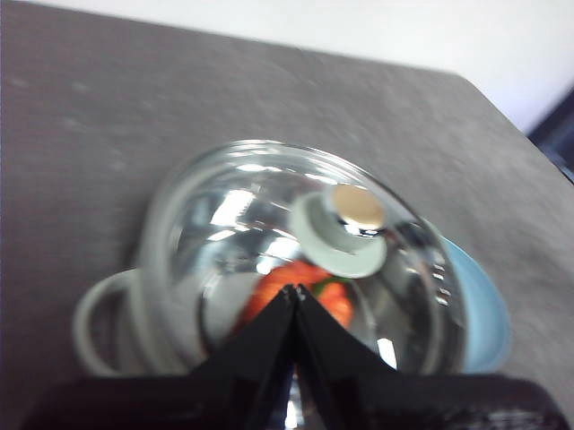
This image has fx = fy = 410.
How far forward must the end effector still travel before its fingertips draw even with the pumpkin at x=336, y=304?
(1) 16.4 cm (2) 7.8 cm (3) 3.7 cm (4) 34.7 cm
1

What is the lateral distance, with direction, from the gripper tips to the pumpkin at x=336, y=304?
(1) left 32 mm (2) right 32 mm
2

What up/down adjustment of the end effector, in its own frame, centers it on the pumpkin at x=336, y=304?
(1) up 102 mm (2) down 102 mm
2

